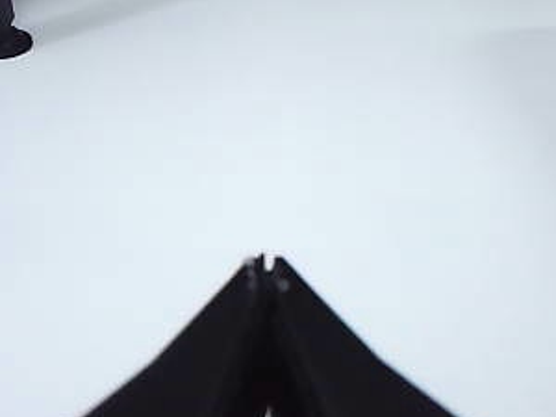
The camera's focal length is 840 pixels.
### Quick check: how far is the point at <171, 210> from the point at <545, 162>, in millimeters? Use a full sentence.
The distance from the point at <171, 210> to the point at <545, 162> is 152 mm.

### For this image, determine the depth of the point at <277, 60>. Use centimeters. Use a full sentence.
The point at <277, 60> appears at a camera distance of 40.5 cm.

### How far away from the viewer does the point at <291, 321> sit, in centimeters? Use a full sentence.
From where the picture was taken, the point at <291, 321> is about 10.7 cm away.

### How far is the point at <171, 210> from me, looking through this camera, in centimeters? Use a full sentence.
The point at <171, 210> is at a depth of 31.3 cm.

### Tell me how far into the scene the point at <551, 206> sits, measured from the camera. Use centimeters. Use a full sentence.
From the viewpoint of this photo, the point at <551, 206> is 32.0 cm away.

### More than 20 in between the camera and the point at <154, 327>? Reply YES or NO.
NO

